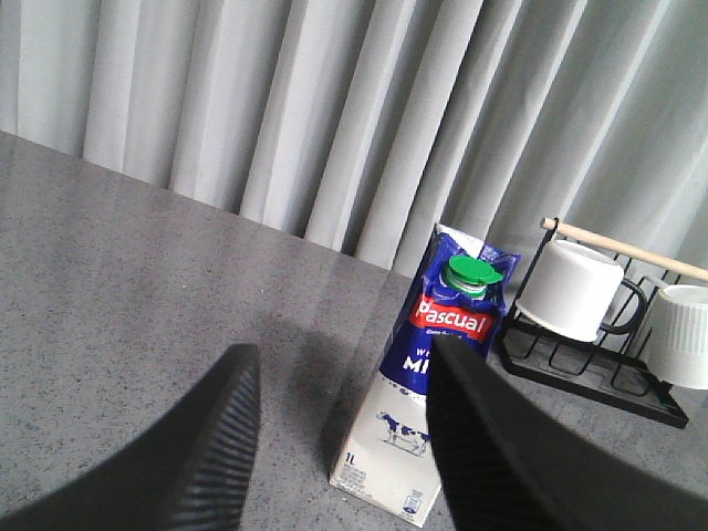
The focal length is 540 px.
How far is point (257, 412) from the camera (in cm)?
11.2
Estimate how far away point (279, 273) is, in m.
0.694
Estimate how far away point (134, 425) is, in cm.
40.2
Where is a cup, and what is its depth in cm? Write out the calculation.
Position in the image: (677, 360)
Opposite edges: (677, 285), (677, 384)
Apparent size = 384 − 285 = 99 px
Real size ≈ 11.1 cm
Depth = focal length × real size / apparent size = 540 × 11.1 / 99 = 60.5 cm
